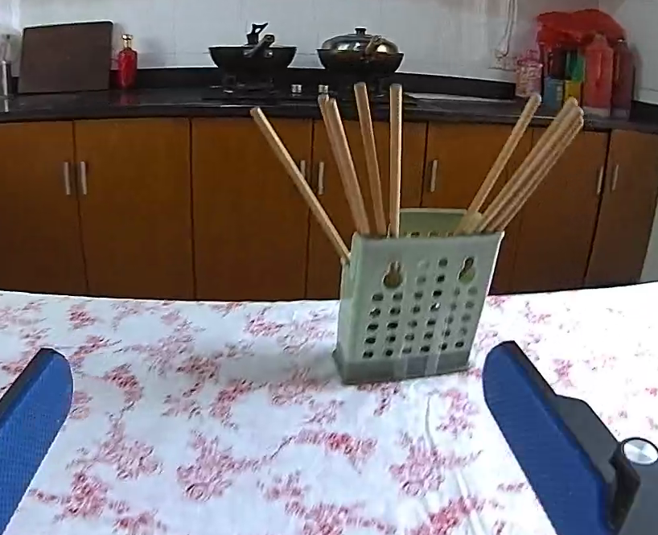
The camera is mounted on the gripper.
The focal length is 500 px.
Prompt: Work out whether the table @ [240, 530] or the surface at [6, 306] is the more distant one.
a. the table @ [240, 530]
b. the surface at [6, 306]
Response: b.

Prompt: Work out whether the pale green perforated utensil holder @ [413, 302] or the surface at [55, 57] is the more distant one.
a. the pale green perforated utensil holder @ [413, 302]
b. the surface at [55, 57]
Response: b.

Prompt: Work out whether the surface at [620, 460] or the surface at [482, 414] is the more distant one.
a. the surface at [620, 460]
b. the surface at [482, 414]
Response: b.

